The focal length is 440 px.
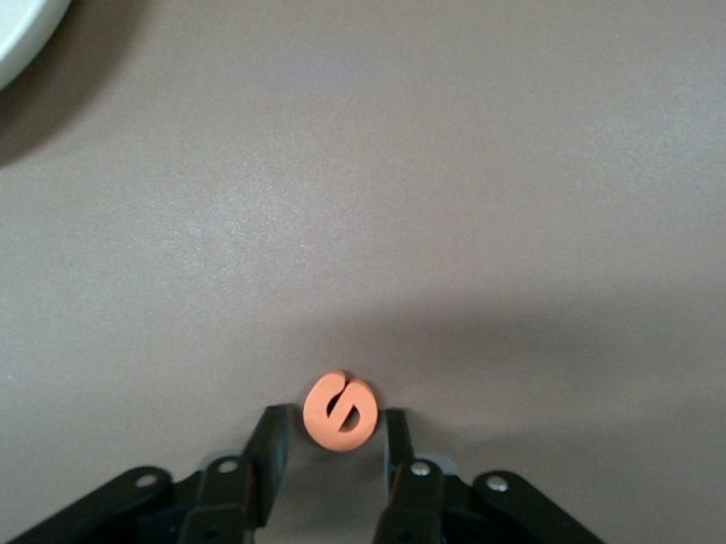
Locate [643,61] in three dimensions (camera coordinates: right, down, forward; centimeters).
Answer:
(10.2, -7.8, 15.9)

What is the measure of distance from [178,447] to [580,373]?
0.150 meters

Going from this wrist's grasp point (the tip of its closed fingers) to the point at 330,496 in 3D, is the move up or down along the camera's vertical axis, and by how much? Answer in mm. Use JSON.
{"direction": "down", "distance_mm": 22}

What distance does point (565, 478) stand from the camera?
15.7 cm

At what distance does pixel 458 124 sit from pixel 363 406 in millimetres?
107

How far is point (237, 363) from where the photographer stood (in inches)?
6.40

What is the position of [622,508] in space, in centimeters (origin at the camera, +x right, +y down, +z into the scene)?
(9.2, 8.4, 15.6)

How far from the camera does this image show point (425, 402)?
0.159 m

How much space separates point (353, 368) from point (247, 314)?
44 millimetres

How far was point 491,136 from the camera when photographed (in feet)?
0.528

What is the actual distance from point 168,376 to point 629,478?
0.172m

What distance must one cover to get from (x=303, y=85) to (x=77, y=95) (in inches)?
3.45

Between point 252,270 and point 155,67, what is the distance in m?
0.087

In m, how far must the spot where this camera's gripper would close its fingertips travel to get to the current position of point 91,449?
0.093

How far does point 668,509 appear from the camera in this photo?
0.155 m

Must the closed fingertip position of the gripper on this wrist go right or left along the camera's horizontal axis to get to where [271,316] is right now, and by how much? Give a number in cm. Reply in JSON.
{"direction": "left", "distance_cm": 2.4}

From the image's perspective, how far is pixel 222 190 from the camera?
0.164 meters

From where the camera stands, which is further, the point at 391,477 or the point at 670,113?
the point at 670,113

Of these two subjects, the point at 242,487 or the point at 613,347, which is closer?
the point at 242,487

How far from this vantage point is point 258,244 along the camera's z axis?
0.536 ft

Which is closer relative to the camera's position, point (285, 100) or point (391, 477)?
point (391, 477)

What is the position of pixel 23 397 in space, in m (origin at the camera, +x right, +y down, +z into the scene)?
(-0.130, 0.047, 0.165)

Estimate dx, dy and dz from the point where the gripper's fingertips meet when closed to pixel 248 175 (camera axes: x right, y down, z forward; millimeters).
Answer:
(-33, -97, 0)

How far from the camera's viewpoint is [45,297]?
0.166 metres

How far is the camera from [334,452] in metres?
0.160
